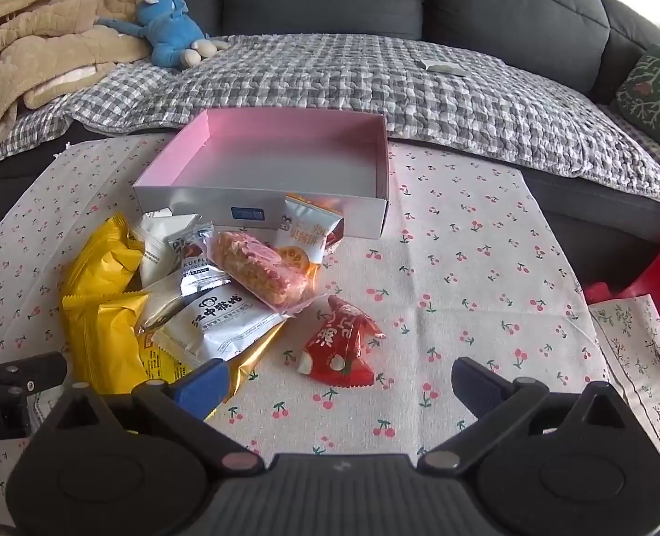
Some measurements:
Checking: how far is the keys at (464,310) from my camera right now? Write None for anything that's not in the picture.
None
Tell me: the can at (330,426) or the point at (131,105), which is nearer the camera? Write None for anything that's not in the picture.
None
Quick one: depth of the point at (456,121)?
43.7 centimeters or so.
Can you see the red packet?
Yes
